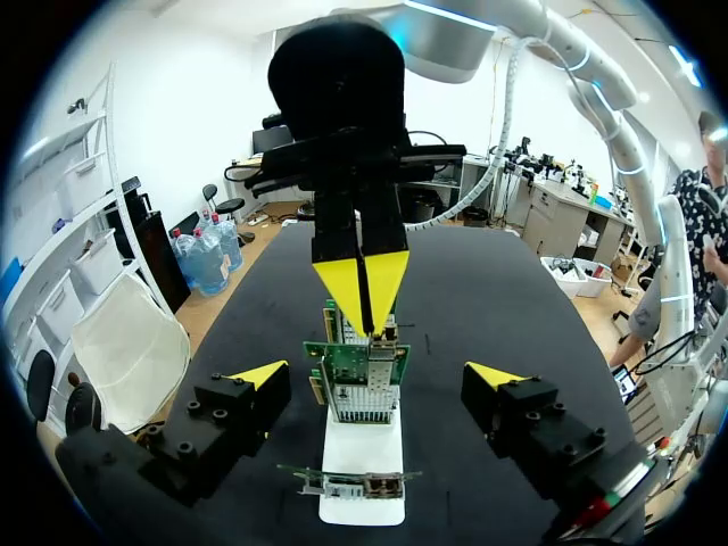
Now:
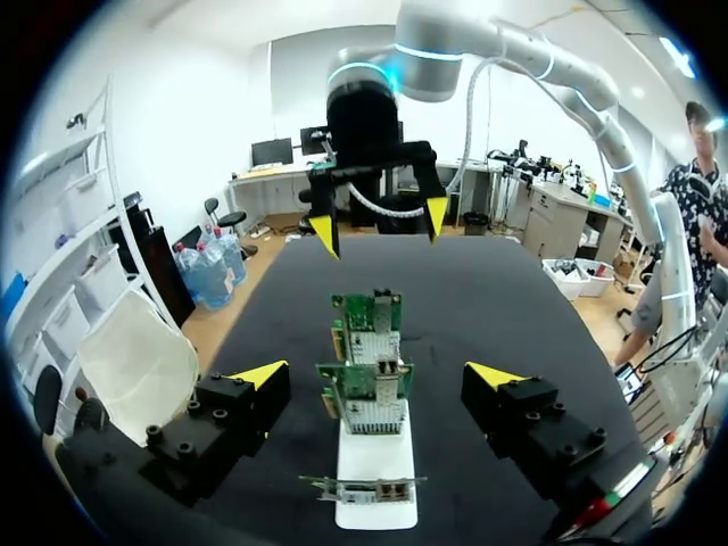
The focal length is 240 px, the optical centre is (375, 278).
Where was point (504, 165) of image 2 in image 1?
[506, 161]
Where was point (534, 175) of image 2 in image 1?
[535, 173]
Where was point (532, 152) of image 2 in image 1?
[535, 150]
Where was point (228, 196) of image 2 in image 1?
[226, 182]
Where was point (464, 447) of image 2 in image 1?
[457, 442]
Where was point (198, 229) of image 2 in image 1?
[196, 215]
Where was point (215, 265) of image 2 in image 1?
[211, 251]
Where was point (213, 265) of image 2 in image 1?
[209, 251]
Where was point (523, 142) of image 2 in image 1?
[526, 139]
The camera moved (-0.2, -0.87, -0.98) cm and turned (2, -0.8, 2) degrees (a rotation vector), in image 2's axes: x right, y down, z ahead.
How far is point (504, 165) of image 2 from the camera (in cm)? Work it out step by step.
In image 1: (506, 161)
Lens distortion: too large to triangulate
Depth ~ 202.1 cm
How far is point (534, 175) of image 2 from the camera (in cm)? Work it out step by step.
In image 1: (535, 173)
Lens distortion: too large to triangulate
Depth ~ 158.7 cm
